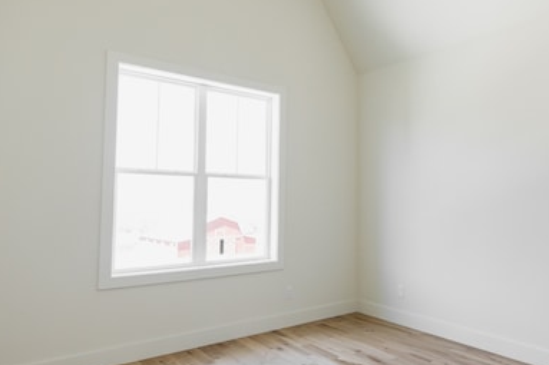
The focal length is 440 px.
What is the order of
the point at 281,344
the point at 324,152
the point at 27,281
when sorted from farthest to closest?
the point at 324,152 > the point at 281,344 > the point at 27,281

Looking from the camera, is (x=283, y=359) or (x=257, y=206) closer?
(x=283, y=359)

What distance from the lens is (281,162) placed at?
4.38m

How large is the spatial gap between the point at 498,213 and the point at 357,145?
1.86 metres

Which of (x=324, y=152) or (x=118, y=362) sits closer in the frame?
(x=118, y=362)

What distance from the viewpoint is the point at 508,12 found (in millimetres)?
3324

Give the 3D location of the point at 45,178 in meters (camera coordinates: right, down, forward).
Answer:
(-1.55, -0.03, 3.25)

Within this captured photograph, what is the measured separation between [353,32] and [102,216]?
10.0 ft

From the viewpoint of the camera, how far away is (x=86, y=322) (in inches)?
133

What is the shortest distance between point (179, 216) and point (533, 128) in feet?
9.89

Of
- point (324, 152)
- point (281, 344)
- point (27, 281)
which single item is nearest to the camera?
point (27, 281)

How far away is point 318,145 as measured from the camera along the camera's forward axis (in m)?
4.66

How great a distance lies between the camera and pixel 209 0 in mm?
3969

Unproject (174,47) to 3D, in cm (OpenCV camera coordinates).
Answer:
(-81, -112, 376)

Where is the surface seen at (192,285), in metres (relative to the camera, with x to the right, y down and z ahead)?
(-0.67, 0.87, 3.85)

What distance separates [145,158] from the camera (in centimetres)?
378

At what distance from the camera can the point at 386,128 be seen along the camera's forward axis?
15.0ft

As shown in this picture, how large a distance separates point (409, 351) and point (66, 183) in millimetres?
2927

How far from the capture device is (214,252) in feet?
13.4

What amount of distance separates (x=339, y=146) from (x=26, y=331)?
3174 millimetres

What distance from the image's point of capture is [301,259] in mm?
4489

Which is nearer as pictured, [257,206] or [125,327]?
[125,327]

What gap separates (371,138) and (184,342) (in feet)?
8.99
